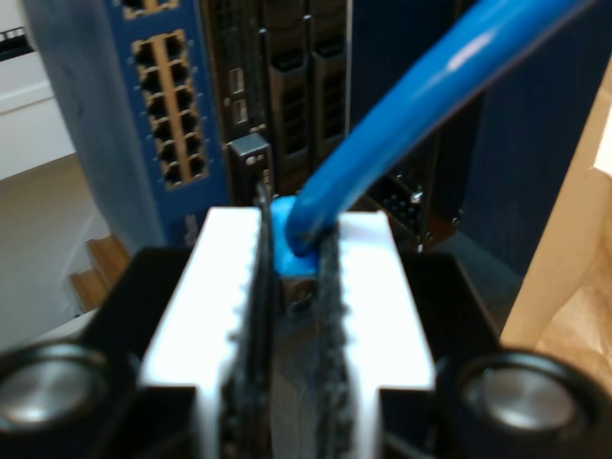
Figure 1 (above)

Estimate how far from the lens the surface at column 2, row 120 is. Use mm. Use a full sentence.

In this image, the depth of the surface at column 2, row 120 is roughly 3079 millimeters.

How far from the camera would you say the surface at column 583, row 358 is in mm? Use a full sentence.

The surface at column 583, row 358 lies at roughly 396 millimeters from the camera.

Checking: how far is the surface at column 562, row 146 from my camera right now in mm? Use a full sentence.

The surface at column 562, row 146 has a depth from the camera of 431 millimeters.

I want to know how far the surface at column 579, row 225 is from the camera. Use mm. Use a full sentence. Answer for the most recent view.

Looking through the camera, the surface at column 579, row 225 is about 400 millimeters away.

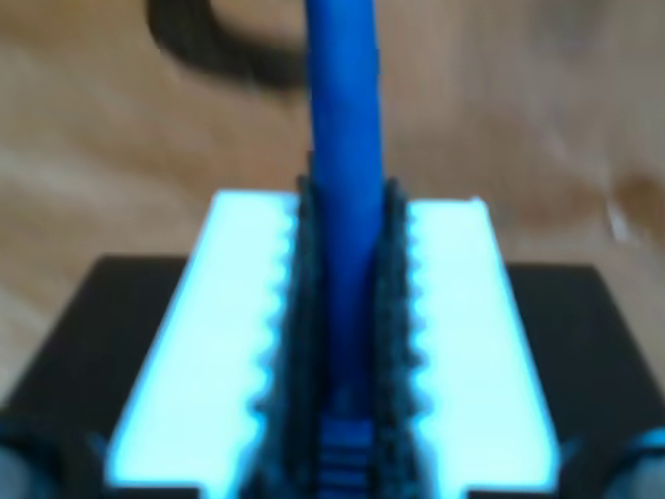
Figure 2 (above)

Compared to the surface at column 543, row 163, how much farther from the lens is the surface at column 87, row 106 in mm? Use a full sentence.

The front-to-back separation from the surface at column 543, row 163 back to the surface at column 87, row 106 is 36 millimeters.

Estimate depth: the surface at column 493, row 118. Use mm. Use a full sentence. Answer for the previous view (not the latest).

The surface at column 493, row 118 has a depth from the camera of 479 millimeters.

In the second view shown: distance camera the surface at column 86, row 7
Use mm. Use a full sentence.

The surface at column 86, row 7 has a depth from the camera of 254 millimeters.

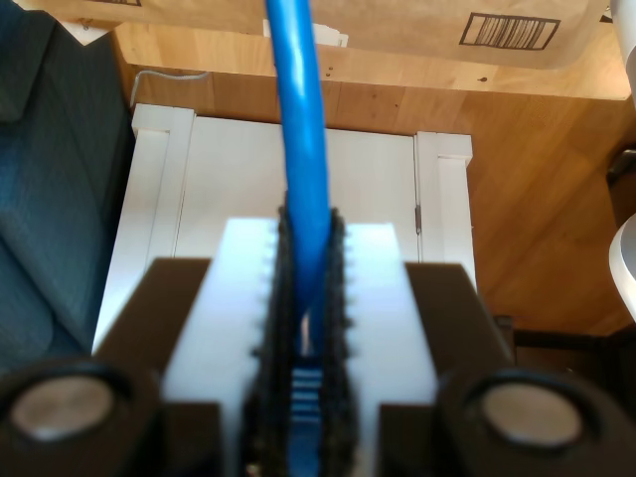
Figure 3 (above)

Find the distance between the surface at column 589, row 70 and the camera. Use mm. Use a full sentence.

From the viewpoint of this photo, the surface at column 589, row 70 is 719 millimeters away.

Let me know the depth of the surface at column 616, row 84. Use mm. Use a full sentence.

The z-distance from the camera to the surface at column 616, row 84 is 754 millimeters.

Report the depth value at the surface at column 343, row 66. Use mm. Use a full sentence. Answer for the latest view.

The surface at column 343, row 66 lies at roughly 710 millimeters from the camera.

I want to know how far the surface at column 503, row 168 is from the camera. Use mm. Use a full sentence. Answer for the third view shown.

The surface at column 503, row 168 is at a depth of 2268 millimeters.

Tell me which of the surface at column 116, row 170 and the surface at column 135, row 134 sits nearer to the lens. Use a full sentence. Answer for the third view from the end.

Comparing how far the surface at column 116, row 170 and the surface at column 135, row 134 are from the camera, the nearer is the surface at column 135, row 134.

